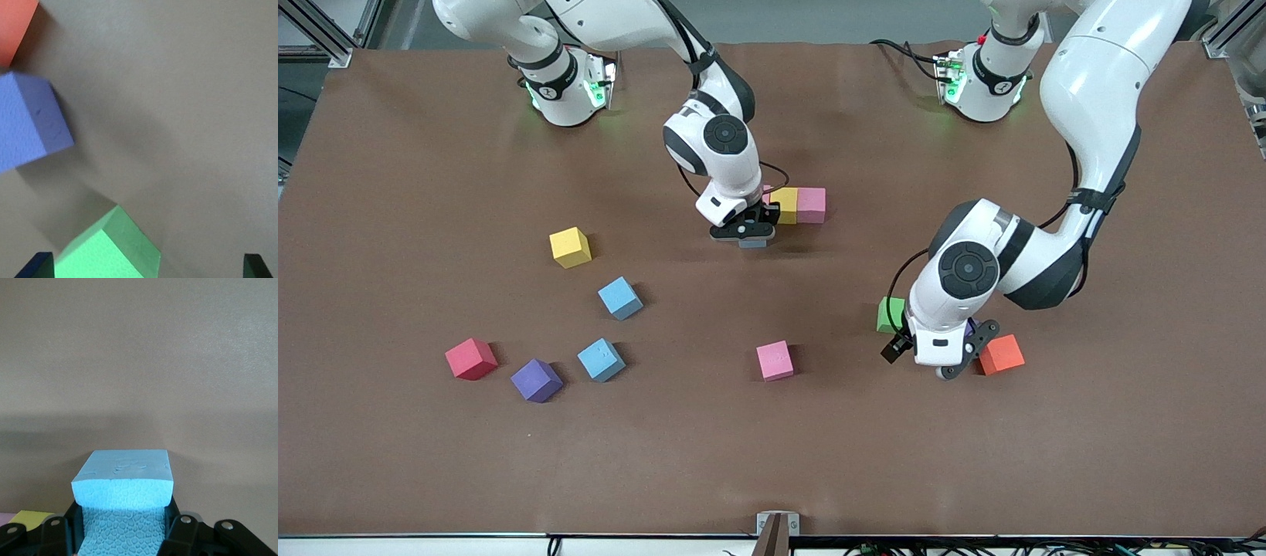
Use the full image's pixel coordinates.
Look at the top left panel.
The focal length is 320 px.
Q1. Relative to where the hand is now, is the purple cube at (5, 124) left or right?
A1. left

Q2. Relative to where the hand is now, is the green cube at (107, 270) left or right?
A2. left

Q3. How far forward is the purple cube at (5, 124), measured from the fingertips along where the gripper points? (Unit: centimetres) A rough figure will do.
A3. 6

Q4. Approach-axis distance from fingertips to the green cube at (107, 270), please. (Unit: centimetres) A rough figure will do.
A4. 7

